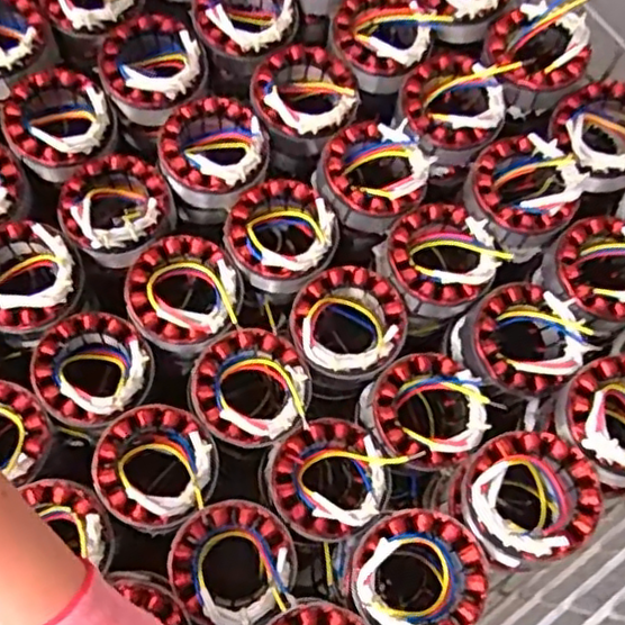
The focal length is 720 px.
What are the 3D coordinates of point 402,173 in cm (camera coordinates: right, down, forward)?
(7.5, -11.4, 61.0)

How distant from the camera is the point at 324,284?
560 mm

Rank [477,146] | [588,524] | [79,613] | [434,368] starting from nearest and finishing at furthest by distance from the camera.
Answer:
[79,613] → [588,524] → [434,368] → [477,146]

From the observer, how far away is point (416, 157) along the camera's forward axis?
0.591m

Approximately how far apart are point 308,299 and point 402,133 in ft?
0.526

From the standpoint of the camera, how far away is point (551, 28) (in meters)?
0.635

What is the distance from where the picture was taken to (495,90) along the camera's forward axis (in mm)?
597

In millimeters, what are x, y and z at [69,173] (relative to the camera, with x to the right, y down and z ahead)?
(-203, -115, 615)

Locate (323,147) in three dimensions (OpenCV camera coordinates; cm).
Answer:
(0.9, -13.3, 59.8)

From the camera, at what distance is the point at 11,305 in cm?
53.4

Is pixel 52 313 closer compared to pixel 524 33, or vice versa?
pixel 52 313

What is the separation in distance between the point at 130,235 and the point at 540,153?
0.330 meters

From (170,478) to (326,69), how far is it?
0.367 metres

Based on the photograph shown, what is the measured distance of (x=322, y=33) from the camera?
0.686 meters

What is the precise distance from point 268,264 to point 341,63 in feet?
0.645

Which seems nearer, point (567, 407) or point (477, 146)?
point (567, 407)

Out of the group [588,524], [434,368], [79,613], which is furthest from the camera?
[434,368]

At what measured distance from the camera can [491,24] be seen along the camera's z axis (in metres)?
0.637

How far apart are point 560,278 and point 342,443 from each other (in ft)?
0.685

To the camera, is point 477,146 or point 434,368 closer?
point 434,368

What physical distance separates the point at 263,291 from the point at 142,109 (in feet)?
0.586

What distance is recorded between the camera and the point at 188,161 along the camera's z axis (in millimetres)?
579

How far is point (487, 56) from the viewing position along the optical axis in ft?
2.125
